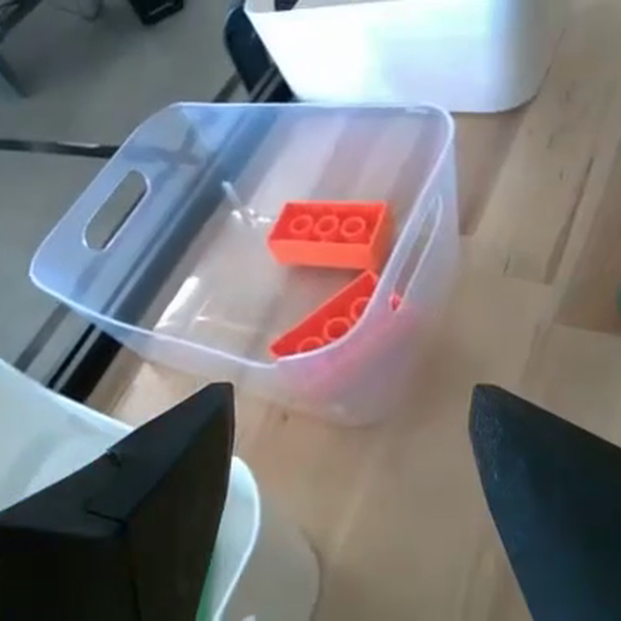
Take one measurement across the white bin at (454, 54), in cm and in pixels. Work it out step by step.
True size ≈ 18.4 cm
Edge pixels: (271, 56), (551, 56)
Size in the image = 551 - 271 = 280 px
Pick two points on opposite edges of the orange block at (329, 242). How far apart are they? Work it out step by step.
True size ≈ 3.8 cm
Edge pixels: (329, 202), (329, 266)
Size in the image = 266 - 202 = 64 px
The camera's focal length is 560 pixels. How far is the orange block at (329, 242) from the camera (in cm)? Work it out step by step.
Depth = focal length * true size / size in the image = 560 * 3.8 / 64 = 33.2 cm
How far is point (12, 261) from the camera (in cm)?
216.1
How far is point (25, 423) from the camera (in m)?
0.30
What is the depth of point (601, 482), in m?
0.07
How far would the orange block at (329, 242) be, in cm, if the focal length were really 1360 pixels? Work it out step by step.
Depth = focal length * true size / size in the image = 1360 * 3.8 / 64 = 80.8 cm
